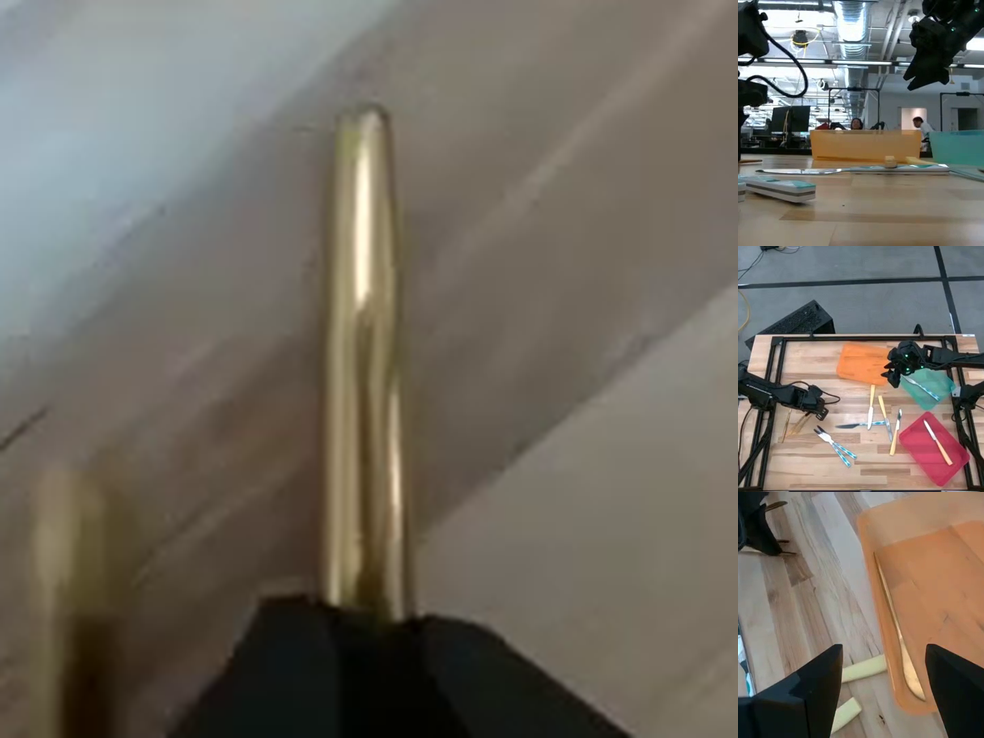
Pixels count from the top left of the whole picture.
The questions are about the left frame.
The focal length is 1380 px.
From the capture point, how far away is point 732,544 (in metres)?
0.115

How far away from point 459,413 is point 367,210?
0.058 feet

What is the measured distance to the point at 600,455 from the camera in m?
0.113

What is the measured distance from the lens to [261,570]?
0.107 m

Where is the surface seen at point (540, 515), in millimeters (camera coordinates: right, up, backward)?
(14, -12, -112)

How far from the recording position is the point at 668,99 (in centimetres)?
11.5

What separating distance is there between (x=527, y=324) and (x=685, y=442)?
0.054ft

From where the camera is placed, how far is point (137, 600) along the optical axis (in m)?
0.105

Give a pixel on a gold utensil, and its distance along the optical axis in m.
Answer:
[358,333], 0.107 m

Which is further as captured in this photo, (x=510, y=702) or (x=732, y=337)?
(x=732, y=337)

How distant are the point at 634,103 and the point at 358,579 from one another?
0.044 meters

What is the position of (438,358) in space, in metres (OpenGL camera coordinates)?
(0.005, 0.001, -0.110)

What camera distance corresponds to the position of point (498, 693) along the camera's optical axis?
88mm

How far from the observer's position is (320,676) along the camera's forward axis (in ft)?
0.292

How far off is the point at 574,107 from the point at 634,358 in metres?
0.021

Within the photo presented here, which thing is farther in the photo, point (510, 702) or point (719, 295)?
point (719, 295)

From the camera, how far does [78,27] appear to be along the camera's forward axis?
105 millimetres
